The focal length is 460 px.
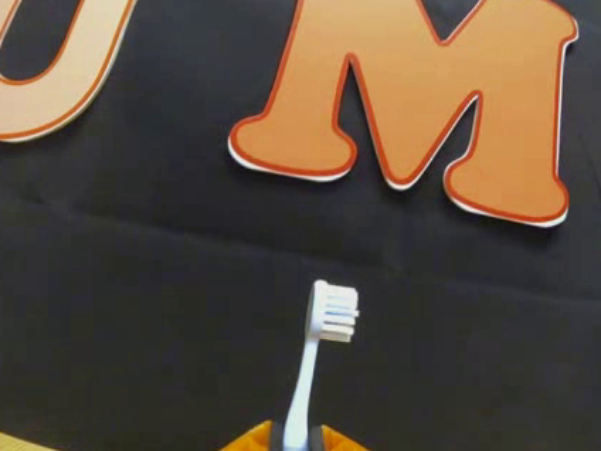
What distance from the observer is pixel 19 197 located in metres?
0.399

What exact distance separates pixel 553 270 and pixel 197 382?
15.95 inches

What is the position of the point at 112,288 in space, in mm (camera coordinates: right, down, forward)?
(-182, 69, 408)

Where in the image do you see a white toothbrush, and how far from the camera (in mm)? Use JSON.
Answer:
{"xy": [321, 325], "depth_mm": 159}

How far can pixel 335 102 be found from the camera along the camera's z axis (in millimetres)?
422

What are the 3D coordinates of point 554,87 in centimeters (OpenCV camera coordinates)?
(29.8, -18.3, 44.8)

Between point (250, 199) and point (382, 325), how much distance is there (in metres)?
0.190

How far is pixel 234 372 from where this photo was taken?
1.378ft

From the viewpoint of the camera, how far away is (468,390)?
44.4cm

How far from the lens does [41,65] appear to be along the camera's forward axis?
0.407 m

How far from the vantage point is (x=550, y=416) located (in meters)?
0.458

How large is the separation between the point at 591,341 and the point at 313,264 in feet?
1.209

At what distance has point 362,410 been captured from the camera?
43.2 cm

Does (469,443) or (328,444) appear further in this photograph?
(469,443)

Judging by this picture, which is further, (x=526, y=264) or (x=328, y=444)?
(x=526, y=264)

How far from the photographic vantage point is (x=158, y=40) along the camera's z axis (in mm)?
413

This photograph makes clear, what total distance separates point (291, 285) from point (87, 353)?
22.3 centimetres
